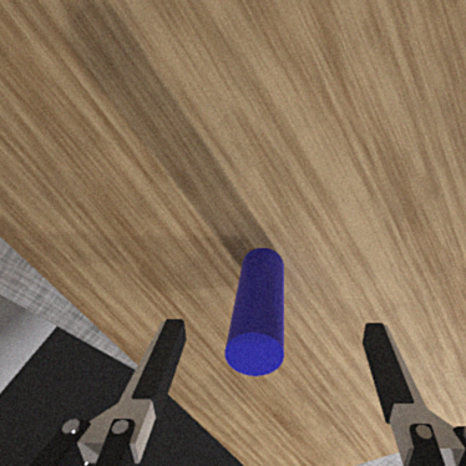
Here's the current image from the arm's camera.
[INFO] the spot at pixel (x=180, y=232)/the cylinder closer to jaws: the cylinder
